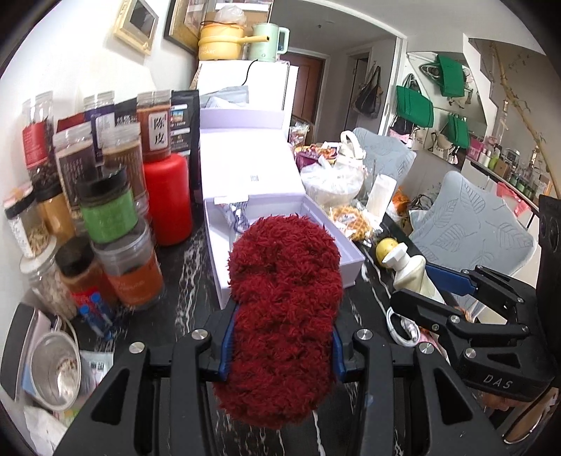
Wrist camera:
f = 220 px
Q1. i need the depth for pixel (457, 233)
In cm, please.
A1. 52.9

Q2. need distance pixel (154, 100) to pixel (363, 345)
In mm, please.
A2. 368

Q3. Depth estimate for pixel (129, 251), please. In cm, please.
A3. 20.4

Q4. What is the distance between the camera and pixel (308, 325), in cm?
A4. 8.1

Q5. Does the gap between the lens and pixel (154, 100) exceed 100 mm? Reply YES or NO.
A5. YES

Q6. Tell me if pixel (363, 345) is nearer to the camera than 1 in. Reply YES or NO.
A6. NO

